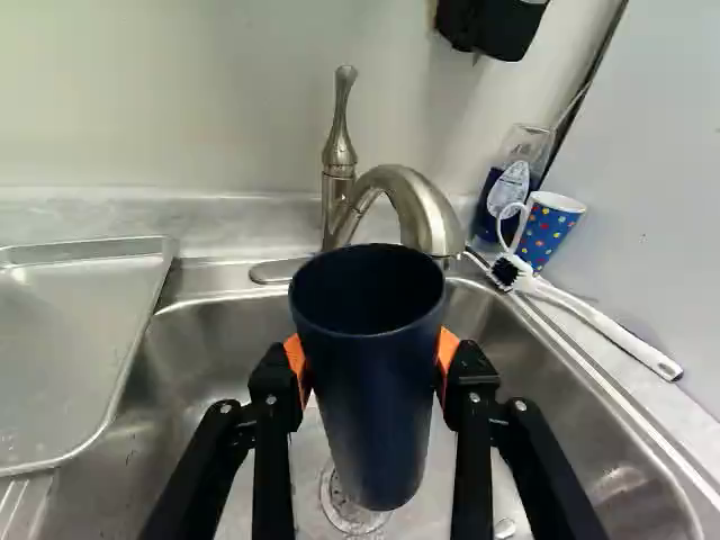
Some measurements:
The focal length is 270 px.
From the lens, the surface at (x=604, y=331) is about 40.9 centimeters away.
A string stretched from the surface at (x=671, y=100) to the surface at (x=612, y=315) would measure 30.9 centimeters.
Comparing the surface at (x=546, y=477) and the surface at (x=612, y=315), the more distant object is the surface at (x=612, y=315).
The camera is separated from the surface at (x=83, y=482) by 20.5 centimeters.
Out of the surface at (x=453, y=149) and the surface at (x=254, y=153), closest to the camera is the surface at (x=254, y=153).
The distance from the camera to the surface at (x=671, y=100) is 33.9 centimeters.
